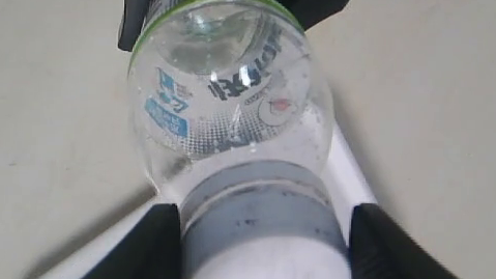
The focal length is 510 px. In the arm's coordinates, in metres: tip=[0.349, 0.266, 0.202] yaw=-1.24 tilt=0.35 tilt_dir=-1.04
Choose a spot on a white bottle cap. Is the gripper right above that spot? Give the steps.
White bottle cap: at (264, 277)
Where the gripper would land: (138, 55)
Error right in the picture: about -0.009 m (as if seen from straight overhead; perspective puts the point's pixel right of the landing spot)
Error up in the picture: about 0.008 m (as if seen from straight overhead; perspective puts the point's pixel below the landing spot)
Picture right, in the arm's axes = (cos(yaw), sin(yaw)) = (cos(-1.24), sin(-1.24)) = (0.325, -0.946)
Picture up, in the arm's axes = (-sin(yaw), cos(yaw)) = (0.946, 0.325)
Move = error right * picture right + error up * picture up = -0.009 * (0.325, -0.946) + 0.008 * (0.946, 0.325) = (0.005, 0.011) m
Goal = tip + move = (0.349, 0.266) + (0.005, 0.011) = (0.354, 0.277) m
Length of the move = sqrt(0.005^2 + 0.011^2) = 0.012 m
Lined up (within 0.02 m)? 0.012 < 0.02, so yes
